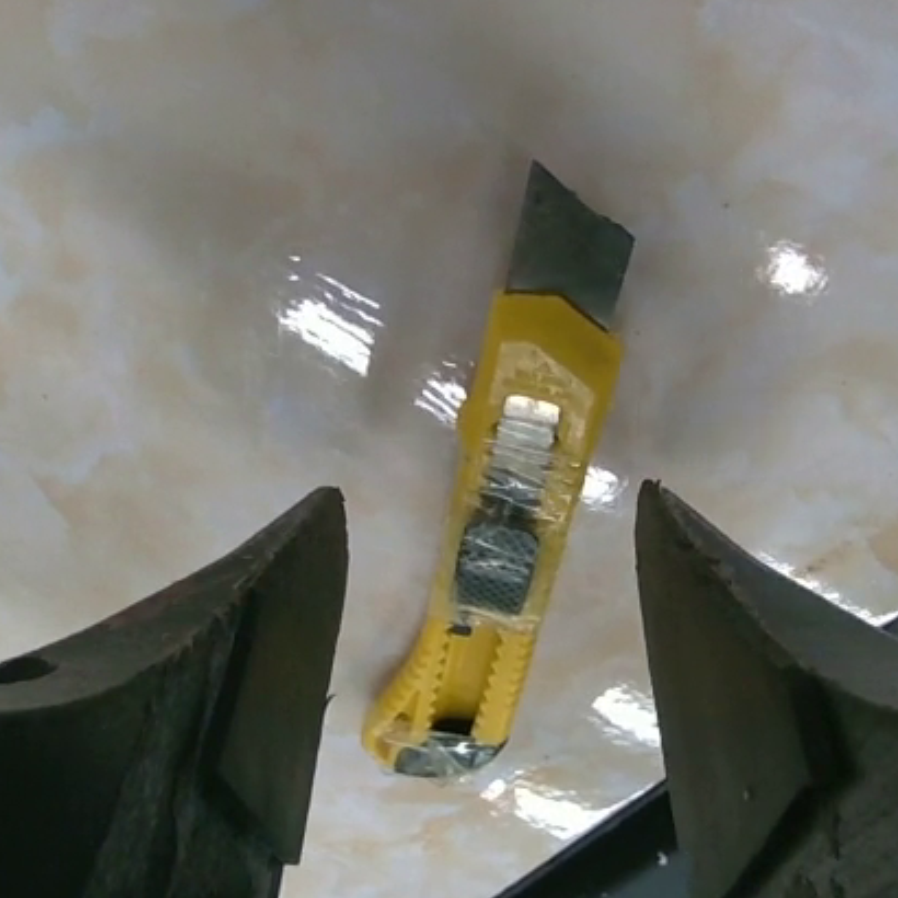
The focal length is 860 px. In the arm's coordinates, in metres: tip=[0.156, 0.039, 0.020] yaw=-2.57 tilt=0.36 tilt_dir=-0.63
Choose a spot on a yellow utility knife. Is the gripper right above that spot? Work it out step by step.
Yellow utility knife: pixel (531, 417)
Where the gripper would land: (496, 488)
Gap right in the picture ≈ 0.006 m
Gap up in the picture ≈ 0.015 m
Picture right, in the arm's axes = (cos(yaw), sin(yaw)) = (cos(-2.57), sin(-2.57)) = (-0.841, -0.541)
Picture up, in the arm's axes = (-sin(yaw), cos(yaw)) = (0.541, -0.841)
Move = gap right × picture right + gap up × picture up = 0.006 × (-0.841, -0.541) + 0.015 × (0.541, -0.841) = (0.003, -0.016) m
Target = tip + move = (0.156, 0.039) + (0.003, -0.016) = (0.159, 0.023) m
Length of the move = √(0.003² + (-0.016)²) = 0.016 m
Lined up (within 0.02 m)? 0.016 < 0.02, so yes
